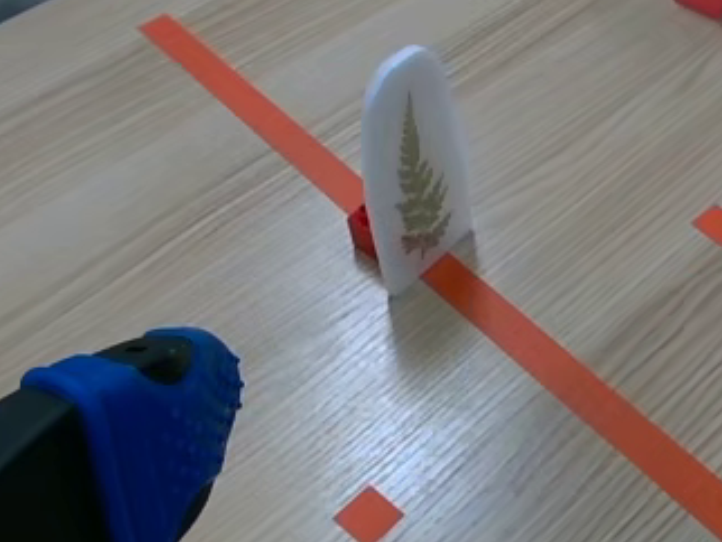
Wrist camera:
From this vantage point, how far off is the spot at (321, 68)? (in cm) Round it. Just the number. 51
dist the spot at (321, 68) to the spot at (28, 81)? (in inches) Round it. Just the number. 7
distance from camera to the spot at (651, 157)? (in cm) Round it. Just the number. 44
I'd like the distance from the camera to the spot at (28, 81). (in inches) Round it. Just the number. 21
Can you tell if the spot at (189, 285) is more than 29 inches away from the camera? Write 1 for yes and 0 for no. 0
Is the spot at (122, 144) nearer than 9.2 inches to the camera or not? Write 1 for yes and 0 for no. 0
